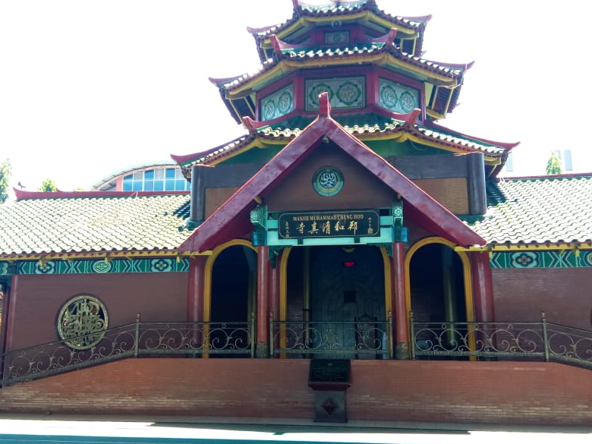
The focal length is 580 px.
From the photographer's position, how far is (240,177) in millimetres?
15526

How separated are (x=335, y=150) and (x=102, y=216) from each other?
309 inches

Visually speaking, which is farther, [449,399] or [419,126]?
[419,126]

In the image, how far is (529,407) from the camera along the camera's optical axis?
436 inches

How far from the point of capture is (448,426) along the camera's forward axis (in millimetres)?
10870

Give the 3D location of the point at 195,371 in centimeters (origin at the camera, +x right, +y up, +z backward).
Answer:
(-212, -315, -1209)

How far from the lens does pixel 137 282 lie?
48.0 ft

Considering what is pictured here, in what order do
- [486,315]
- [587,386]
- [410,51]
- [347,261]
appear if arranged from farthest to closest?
[410,51]
[347,261]
[486,315]
[587,386]

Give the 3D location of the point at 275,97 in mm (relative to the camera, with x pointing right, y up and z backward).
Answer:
(-663, 3941, -18195)

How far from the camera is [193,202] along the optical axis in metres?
15.6

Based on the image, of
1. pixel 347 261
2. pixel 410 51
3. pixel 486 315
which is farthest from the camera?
pixel 410 51

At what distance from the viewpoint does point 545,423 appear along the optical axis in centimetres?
1101

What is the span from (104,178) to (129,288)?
107ft

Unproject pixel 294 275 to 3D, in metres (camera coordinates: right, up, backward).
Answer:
(-0.03, -1.48, -16.02)

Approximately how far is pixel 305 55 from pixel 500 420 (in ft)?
35.9

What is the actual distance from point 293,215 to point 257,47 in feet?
31.2

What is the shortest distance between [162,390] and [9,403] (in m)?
3.51

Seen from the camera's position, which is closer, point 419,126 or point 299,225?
point 299,225

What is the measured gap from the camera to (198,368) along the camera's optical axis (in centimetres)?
1208

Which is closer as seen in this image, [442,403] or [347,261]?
[442,403]

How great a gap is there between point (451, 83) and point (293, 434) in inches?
476

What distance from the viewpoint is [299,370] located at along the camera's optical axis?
11.7m

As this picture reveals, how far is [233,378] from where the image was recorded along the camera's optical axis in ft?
39.0
